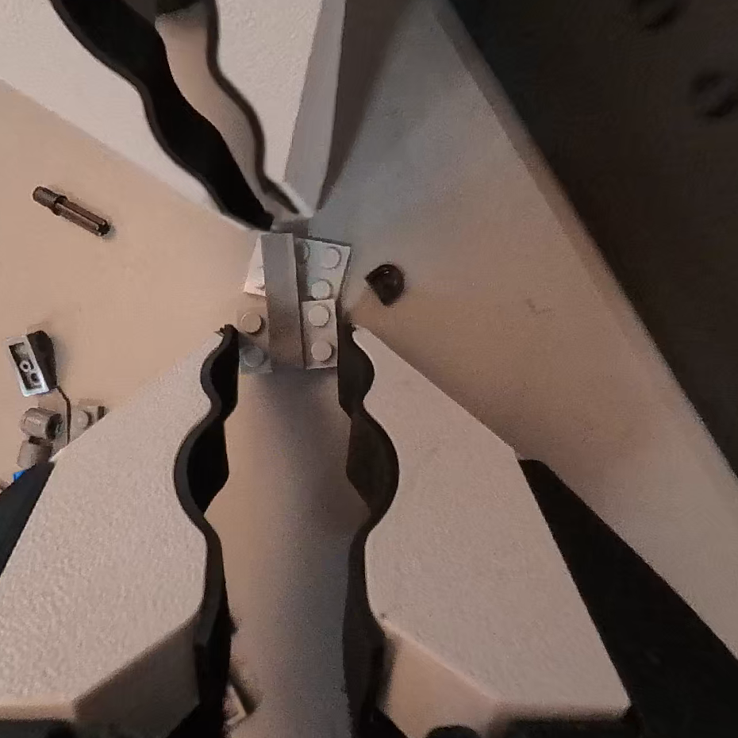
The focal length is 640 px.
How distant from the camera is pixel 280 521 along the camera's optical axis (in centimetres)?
15.3

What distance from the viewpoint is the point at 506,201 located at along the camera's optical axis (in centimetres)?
15.6

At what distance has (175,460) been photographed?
90 mm

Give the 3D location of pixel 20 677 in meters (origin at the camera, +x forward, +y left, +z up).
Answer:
(0.059, 0.036, -0.032)

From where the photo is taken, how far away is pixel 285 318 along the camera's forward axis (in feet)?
0.495

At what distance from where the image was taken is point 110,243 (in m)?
0.170

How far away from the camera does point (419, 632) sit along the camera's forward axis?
69 mm

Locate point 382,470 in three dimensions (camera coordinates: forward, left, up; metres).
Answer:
(0.098, -0.001, -0.016)

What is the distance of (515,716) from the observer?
0.063 metres

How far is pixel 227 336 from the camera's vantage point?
0.411 ft

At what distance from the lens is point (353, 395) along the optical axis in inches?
4.82
